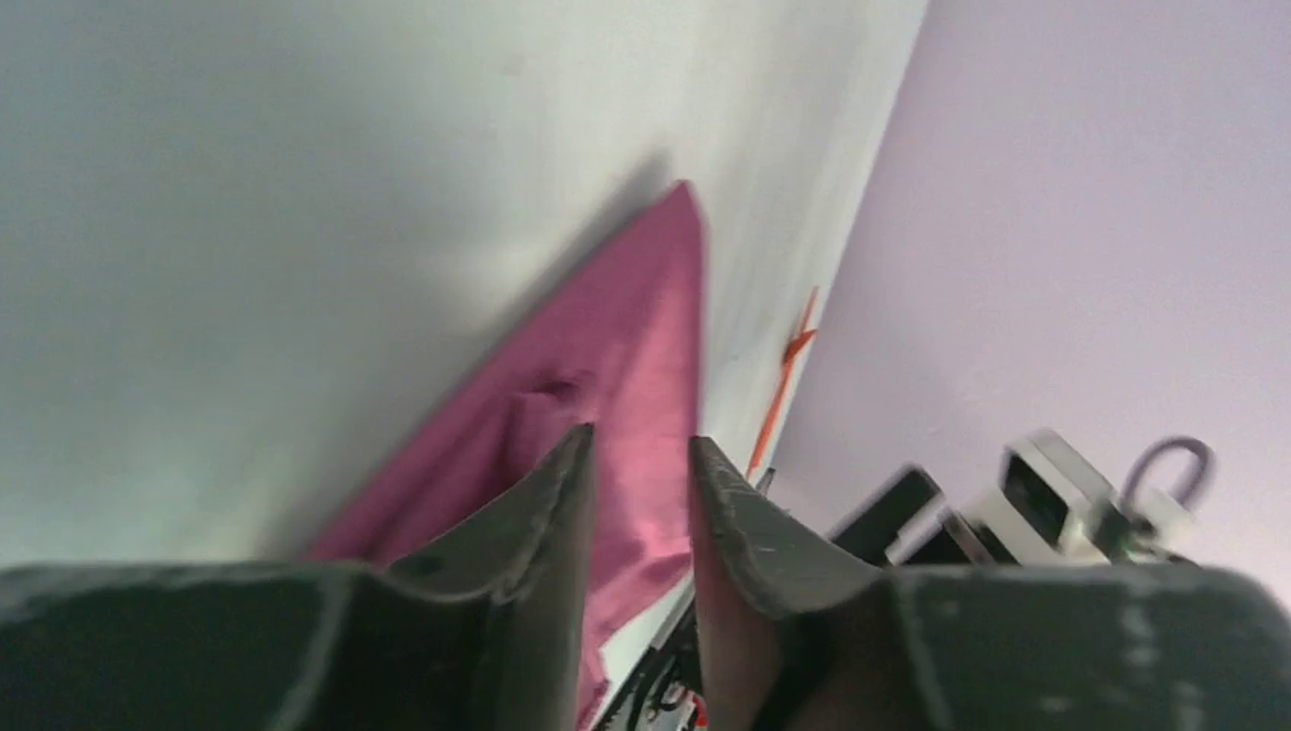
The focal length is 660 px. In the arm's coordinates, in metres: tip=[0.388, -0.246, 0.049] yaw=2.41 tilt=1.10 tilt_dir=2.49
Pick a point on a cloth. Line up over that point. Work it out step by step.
Cloth: pixel (599, 364)
Where the gripper would land: (515, 394)
Error right in the picture ≈ 0.031 m
Error up in the picture ≈ -0.017 m (as if seen from straight overhead; perspective puts the point's pixel above the landing spot)
Picture right, in the arm's axes = (cos(yaw), sin(yaw)) = (cos(2.41), sin(2.41)) = (-0.744, 0.668)
Picture up, in the arm's axes = (-sin(yaw), cos(yaw)) = (-0.668, -0.744)
Move = error right * picture right + error up * picture up = 0.031 * (-0.744, 0.668) + (-0.017) * (-0.668, -0.744) = (-0.012, 0.033) m
Goal = tip + move = (0.388, -0.246) + (-0.012, 0.033) = (0.376, -0.213) m
Distance to move = sqrt((-0.012)^2 + 0.033^2) = 0.035 m
Already lined up (within 0.02 m)? 0.035 >= 0.02, so no
